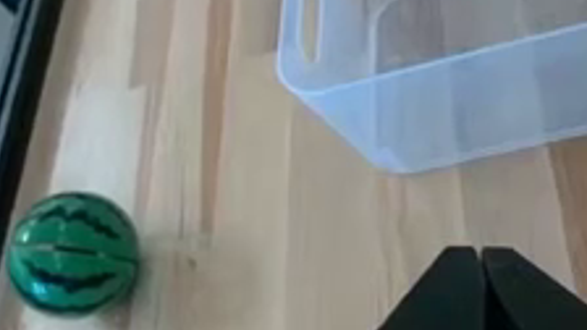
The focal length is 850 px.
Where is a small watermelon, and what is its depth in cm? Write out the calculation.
Location: (74, 252)
Edge pixels: (9, 252), (137, 252)
Apparent span = 137 − 9 = 128 px
True span ≈ 5.9 cm
Depth = focal length × true span / apparent span = 850 × 5.9 / 128 = 39.2 cm
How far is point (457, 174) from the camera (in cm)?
40.4
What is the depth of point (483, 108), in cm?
37.1
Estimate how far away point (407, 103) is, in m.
0.364
